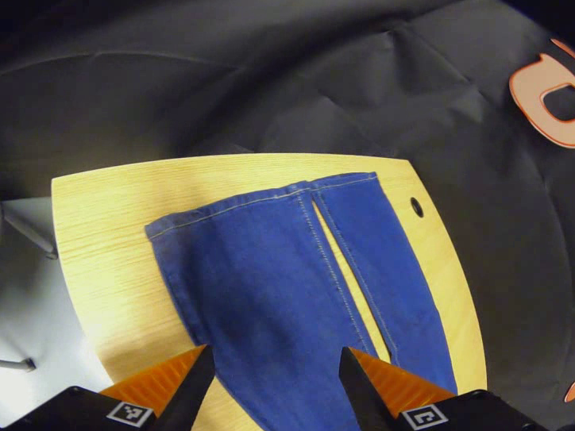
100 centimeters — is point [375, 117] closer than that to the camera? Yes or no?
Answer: yes
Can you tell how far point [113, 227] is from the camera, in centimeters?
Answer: Somewhere near 17.9 centimeters.
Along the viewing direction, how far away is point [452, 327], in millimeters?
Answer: The depth is 443 millimeters.
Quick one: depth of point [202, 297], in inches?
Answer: Looks like 7.8 inches.
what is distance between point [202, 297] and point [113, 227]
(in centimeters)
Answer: Best guess: 10.5 centimeters.
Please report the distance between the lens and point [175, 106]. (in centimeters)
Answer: Looks like 60.5 centimeters.
